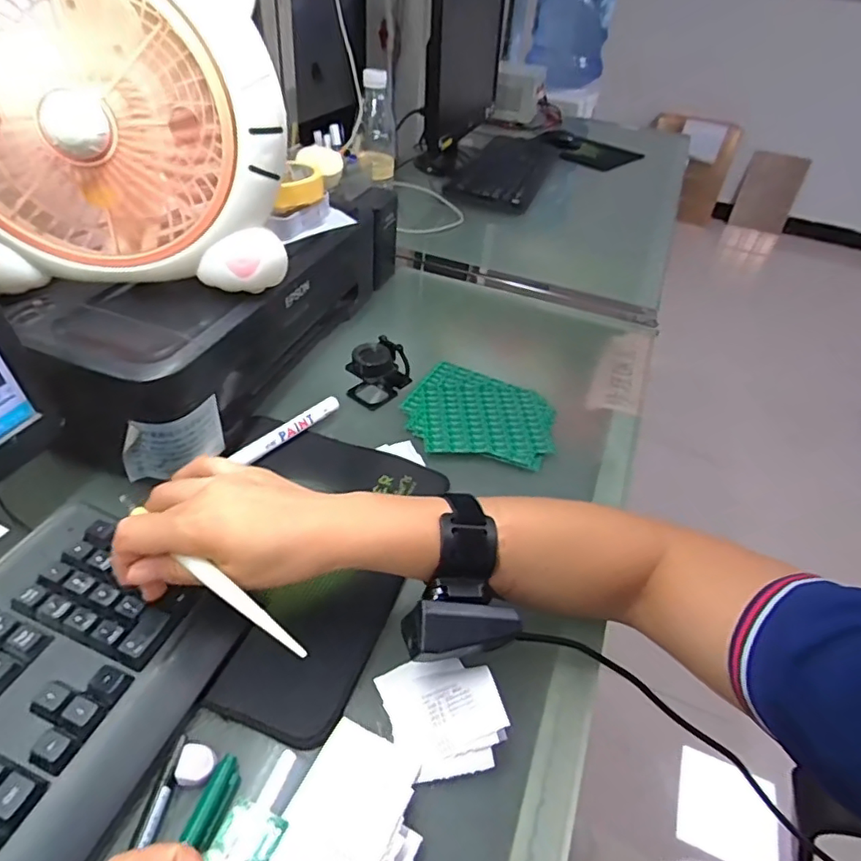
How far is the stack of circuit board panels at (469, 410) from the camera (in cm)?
59.4
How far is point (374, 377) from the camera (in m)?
0.574
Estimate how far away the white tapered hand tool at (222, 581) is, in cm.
32.0
